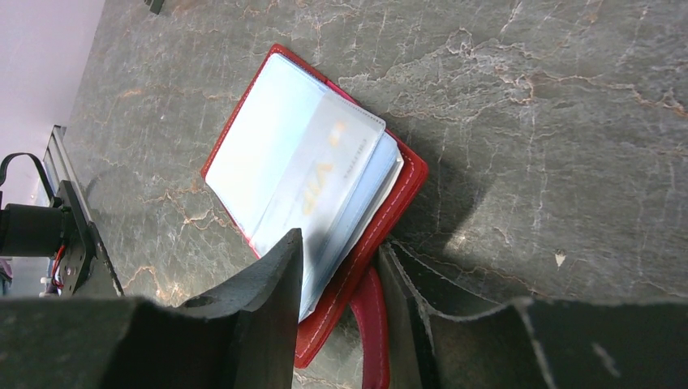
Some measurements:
Question: How far away from the fingertips is the wallet? Answer in a sentence.
Answer: From the fingertips, the distance to the wallet comes to 24 mm.

Question: How far away from the fingertips is the red cover near [316, 327]? Answer in a sentence.
Answer: From the fingertips, the distance to the red cover near [316, 327] comes to 38 mm.

